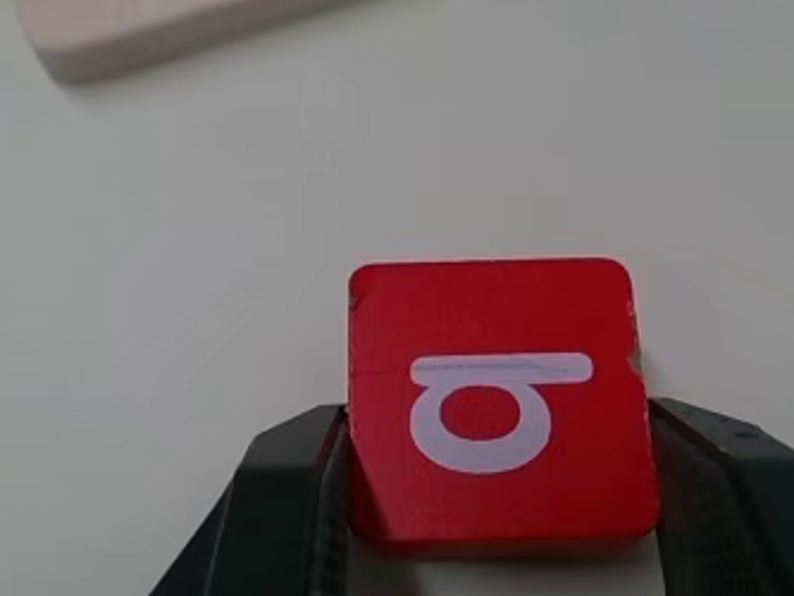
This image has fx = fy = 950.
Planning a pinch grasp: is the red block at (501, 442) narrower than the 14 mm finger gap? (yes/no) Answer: no
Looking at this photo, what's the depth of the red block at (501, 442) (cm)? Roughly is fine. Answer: 9
